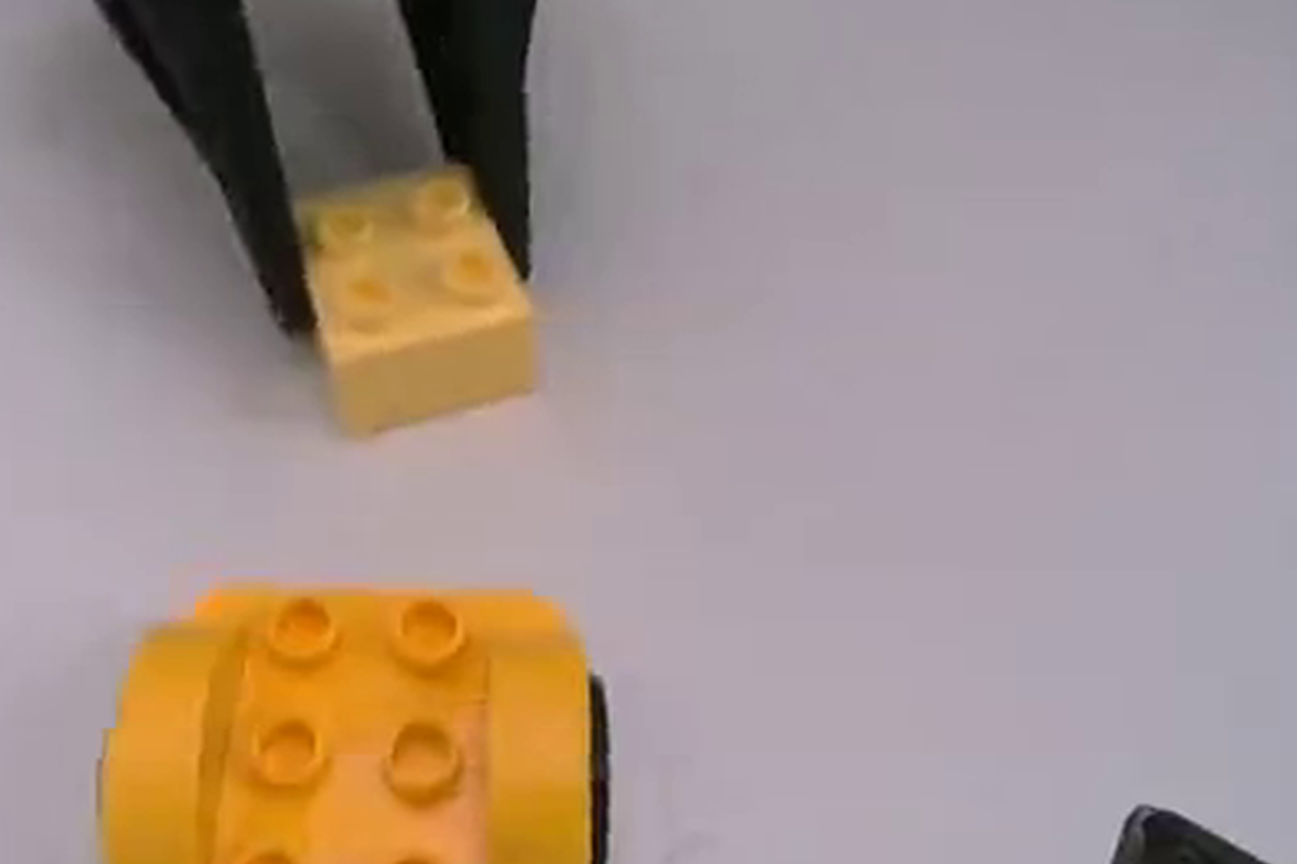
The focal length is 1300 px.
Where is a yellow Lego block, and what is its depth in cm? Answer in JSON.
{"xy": [421, 302], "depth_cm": 20.1}
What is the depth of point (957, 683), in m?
0.18
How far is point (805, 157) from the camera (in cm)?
24.6
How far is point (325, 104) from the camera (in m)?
0.26
